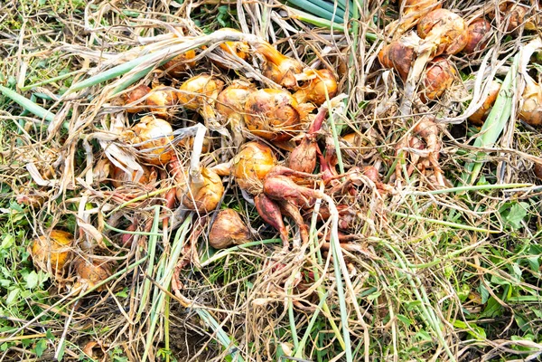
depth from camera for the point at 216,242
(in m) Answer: 0.962 m.
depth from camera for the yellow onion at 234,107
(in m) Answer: 0.992 m.
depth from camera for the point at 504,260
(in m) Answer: 0.940 m.
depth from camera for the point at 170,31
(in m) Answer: 1.060 m.
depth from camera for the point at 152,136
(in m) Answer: 0.985 m.
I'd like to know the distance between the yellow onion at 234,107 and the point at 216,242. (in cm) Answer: 20.0 cm.
